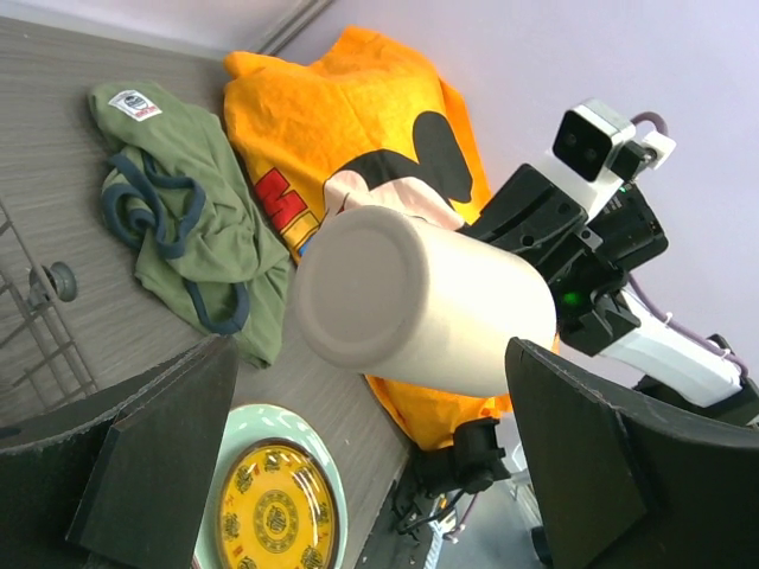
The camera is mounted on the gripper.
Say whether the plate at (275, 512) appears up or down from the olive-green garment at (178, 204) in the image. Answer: Down.
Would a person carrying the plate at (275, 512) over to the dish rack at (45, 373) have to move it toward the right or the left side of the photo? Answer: Left.
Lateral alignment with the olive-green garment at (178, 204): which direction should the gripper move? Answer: Left.
